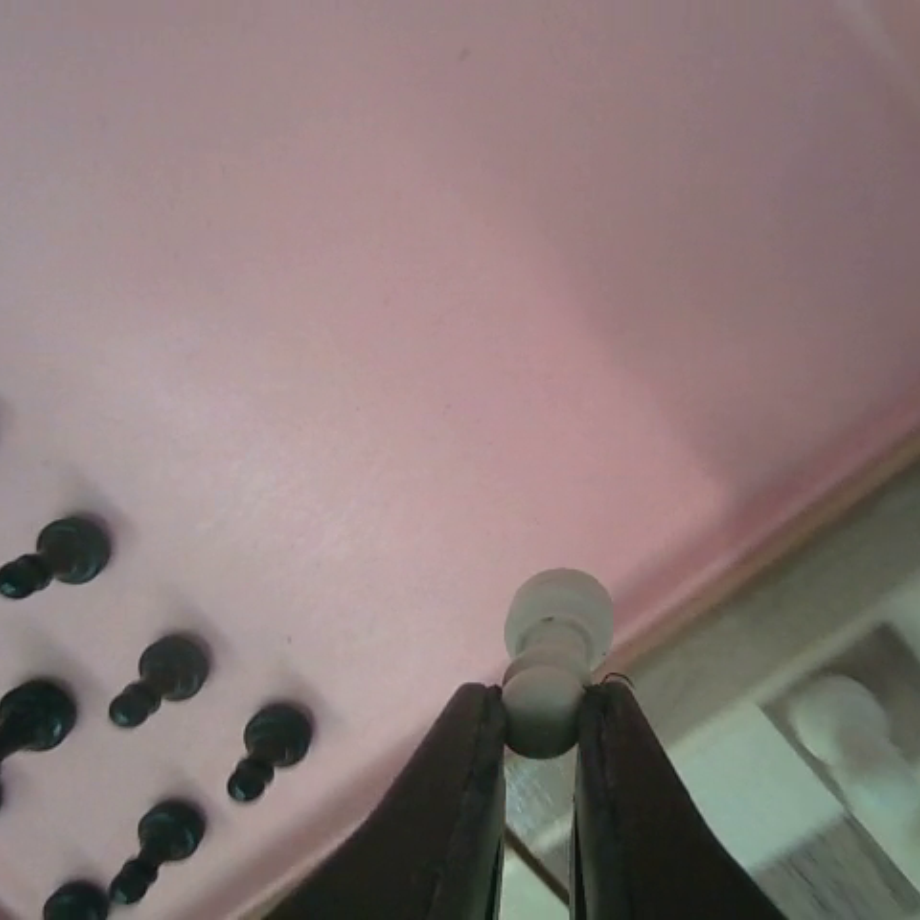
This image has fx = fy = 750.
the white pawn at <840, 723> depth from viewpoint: 15 centimetres
